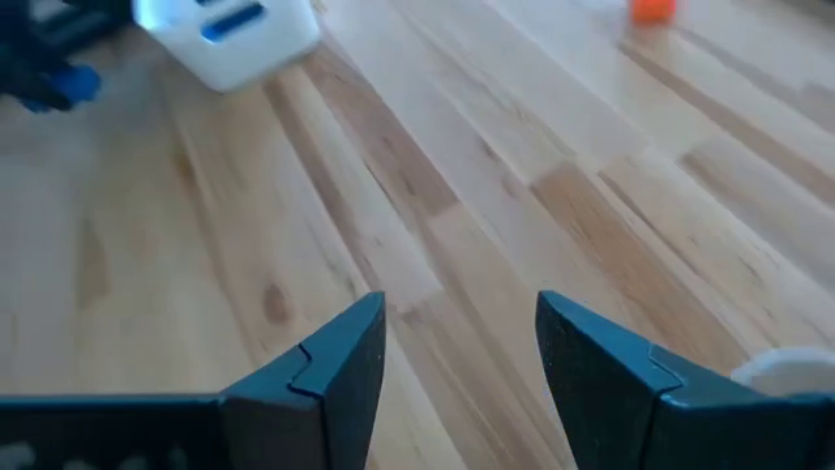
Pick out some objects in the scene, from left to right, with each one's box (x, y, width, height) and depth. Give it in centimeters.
- blue object: [21, 65, 81, 49], 40.0 cm
- white plastic basket: [133, 0, 188, 91], 37.8 cm

